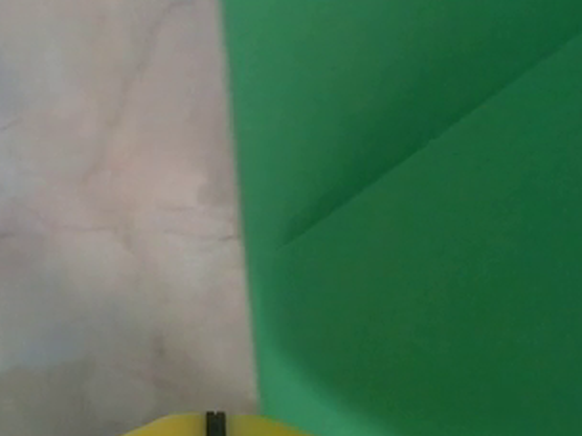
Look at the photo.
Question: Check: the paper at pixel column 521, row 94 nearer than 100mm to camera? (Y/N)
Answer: Y.

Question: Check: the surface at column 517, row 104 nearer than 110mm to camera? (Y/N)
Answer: Y.

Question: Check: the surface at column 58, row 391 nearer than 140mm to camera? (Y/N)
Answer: N.

